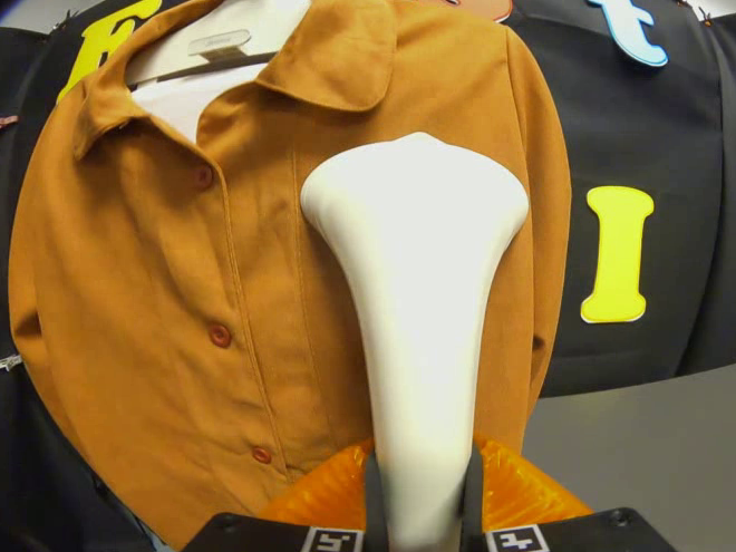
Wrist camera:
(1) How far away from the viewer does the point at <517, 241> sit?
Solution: 17.4 cm
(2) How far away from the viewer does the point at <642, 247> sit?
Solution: 59.0 cm
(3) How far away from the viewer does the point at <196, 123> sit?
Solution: 17.2 cm
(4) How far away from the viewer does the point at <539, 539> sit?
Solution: 5.4 cm
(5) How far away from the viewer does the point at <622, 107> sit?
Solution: 52.3 cm
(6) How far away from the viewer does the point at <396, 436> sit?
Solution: 10.7 cm
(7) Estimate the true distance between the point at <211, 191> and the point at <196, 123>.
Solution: 4.8 cm
